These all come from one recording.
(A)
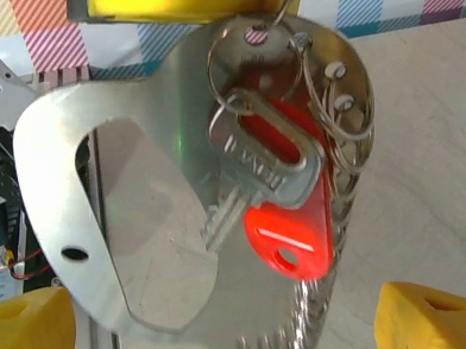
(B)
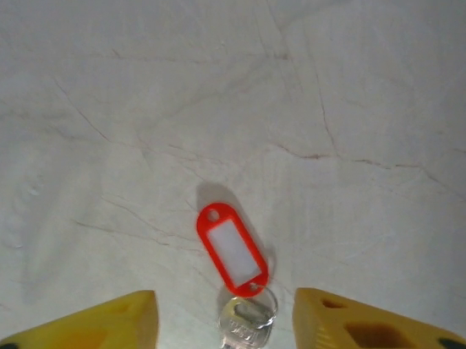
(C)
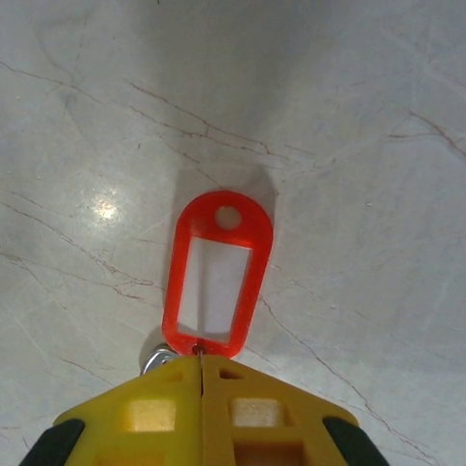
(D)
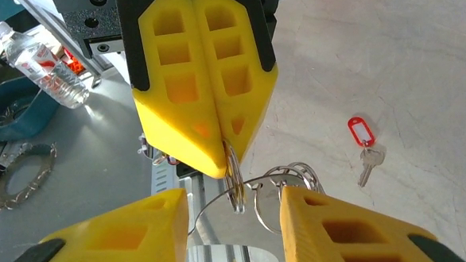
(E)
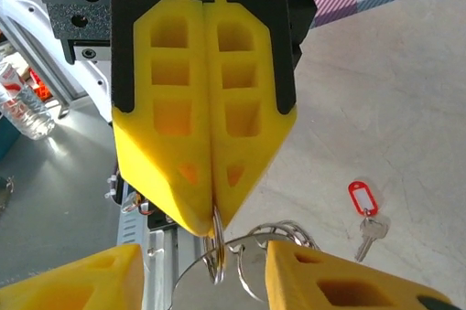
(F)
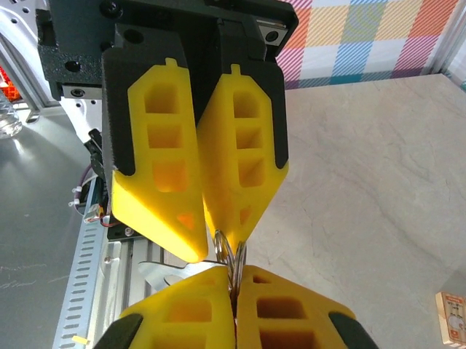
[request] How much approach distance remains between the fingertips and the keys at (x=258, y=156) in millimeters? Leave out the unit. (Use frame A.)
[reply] 11
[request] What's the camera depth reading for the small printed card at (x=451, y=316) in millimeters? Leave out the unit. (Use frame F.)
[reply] 345
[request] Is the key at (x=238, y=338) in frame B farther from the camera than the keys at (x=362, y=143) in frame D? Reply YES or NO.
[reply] NO
